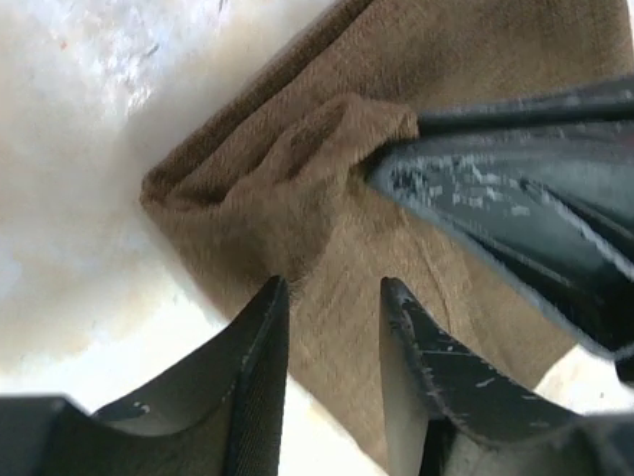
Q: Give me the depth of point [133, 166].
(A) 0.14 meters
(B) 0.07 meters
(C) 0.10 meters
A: A
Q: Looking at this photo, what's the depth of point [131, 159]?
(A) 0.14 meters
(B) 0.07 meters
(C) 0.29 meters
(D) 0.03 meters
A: A
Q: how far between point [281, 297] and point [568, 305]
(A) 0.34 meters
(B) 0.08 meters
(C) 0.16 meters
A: B
